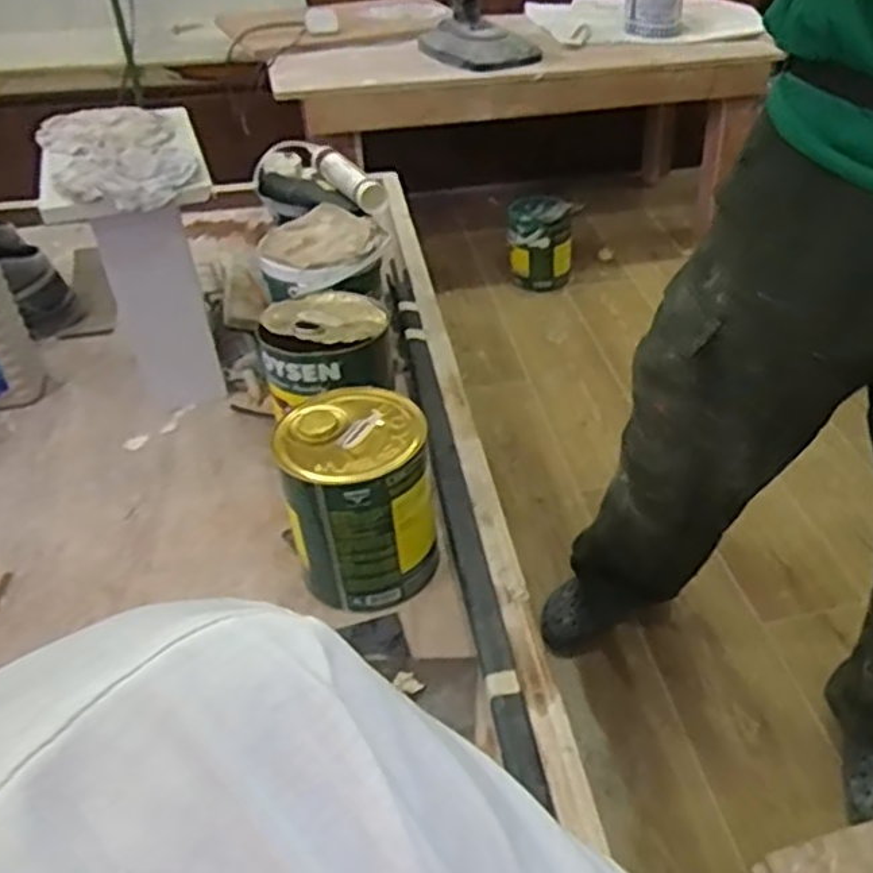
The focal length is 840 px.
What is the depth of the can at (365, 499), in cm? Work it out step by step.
Edge pixels: (356, 386), (356, 612)
Real size: about 25.6 cm
Size in pixels = 612 - 386 = 226 px
Distance from the camera = focal length * real size / size in pixels = 840 * 25.6 / 226 = 95.2 cm
